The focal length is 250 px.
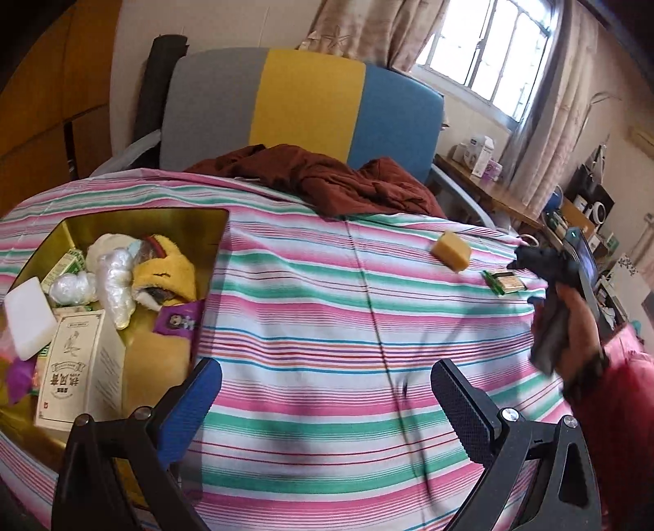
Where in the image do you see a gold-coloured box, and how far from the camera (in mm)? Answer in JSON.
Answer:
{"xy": [171, 222], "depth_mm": 250}

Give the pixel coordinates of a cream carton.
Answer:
(82, 372)

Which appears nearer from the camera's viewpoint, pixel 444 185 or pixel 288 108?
pixel 288 108

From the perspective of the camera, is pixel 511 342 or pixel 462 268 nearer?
pixel 511 342

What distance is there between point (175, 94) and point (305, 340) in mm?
1040

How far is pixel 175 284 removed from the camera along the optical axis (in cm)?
19.4

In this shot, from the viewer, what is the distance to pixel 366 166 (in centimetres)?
71.1

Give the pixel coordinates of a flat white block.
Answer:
[29,319]

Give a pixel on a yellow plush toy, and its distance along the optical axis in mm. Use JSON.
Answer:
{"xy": [171, 273], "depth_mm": 195}

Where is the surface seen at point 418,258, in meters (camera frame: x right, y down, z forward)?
(0.147, -0.042, 0.375)

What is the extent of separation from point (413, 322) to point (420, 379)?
0.07 metres

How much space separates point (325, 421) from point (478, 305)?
29.5cm

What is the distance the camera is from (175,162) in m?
0.78

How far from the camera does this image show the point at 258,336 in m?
0.22

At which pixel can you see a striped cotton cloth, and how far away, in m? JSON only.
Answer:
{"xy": [310, 326], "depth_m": 0.234}

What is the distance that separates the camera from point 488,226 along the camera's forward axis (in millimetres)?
658

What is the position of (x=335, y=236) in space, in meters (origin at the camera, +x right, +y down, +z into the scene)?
(0.015, -0.070, 0.355)

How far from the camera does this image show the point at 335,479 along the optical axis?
140 mm

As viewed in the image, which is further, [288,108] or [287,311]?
[288,108]

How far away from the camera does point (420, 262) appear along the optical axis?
0.37m

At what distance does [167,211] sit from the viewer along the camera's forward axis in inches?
9.48

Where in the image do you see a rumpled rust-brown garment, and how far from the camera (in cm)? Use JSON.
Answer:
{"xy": [327, 179], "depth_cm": 38.0}

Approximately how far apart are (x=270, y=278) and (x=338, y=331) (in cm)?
9.2
